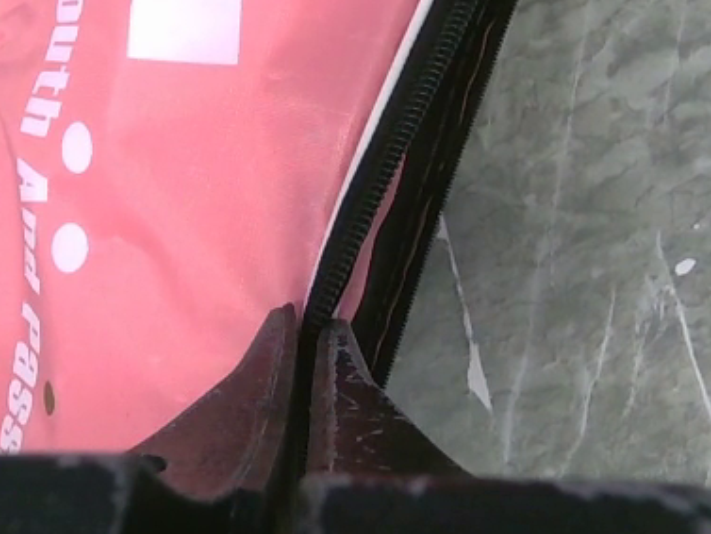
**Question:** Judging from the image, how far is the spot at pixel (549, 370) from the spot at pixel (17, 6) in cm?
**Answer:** They're about 21.2 cm apart.

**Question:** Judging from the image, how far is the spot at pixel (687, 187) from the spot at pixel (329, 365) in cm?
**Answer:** They're about 20.6 cm apart.

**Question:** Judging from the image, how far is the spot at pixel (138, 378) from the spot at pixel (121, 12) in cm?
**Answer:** They're about 8.9 cm apart.

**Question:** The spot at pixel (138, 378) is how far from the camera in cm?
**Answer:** Close to 17.6 cm.

